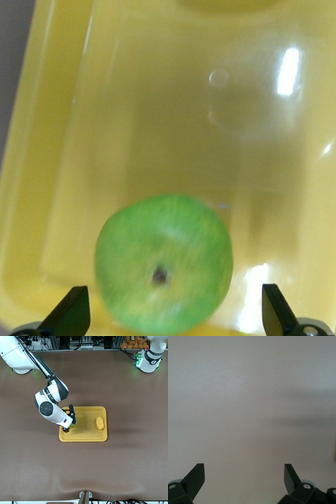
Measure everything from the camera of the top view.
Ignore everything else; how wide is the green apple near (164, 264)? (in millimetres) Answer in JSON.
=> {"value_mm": 71}
